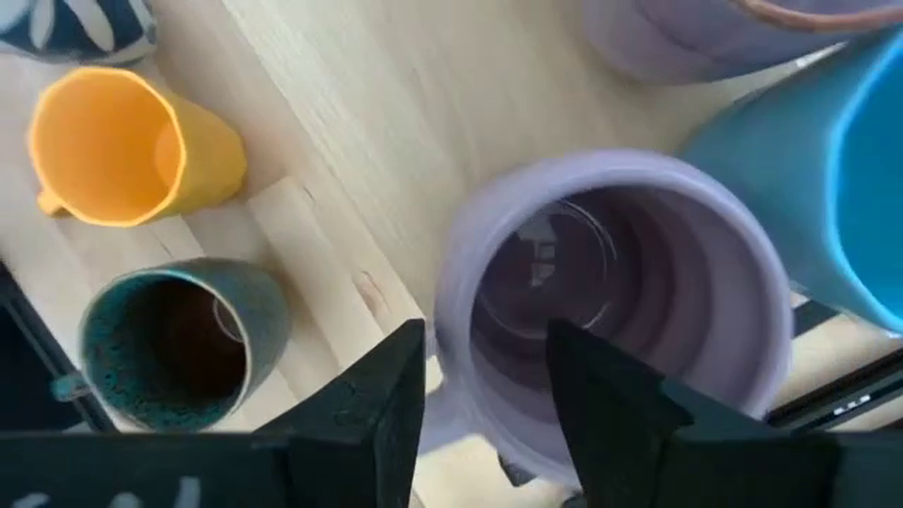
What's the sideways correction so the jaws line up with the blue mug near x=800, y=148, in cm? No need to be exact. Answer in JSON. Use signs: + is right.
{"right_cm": 8}
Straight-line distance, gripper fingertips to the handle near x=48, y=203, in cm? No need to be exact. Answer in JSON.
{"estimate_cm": 31}
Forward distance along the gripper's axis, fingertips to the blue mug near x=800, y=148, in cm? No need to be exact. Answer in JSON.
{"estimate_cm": 2}
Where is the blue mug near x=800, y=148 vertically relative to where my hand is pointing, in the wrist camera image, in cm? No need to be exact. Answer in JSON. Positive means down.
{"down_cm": -4}
